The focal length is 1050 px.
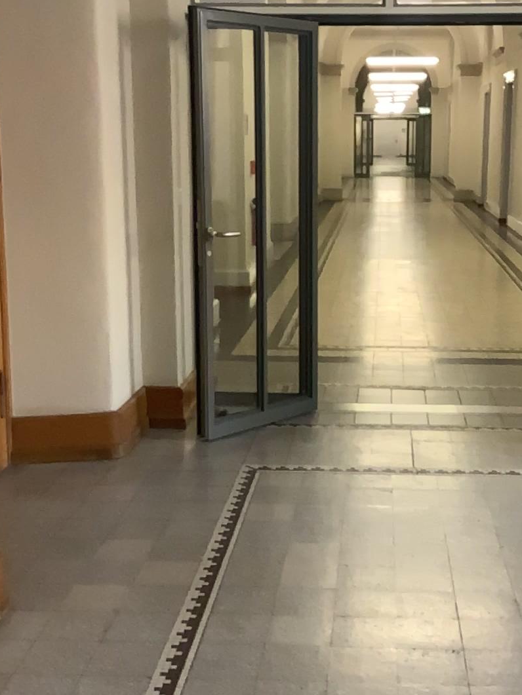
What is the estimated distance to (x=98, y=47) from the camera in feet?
15.8

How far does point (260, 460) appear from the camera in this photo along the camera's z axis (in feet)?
16.0

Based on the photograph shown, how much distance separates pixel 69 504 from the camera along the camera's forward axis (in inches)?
173

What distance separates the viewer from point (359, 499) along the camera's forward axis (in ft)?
14.4

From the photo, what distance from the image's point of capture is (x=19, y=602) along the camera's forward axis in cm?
352

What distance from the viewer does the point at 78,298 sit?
493cm

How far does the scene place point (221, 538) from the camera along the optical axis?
400 centimetres

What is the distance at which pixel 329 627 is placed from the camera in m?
3.30

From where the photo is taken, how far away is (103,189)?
4.92 metres
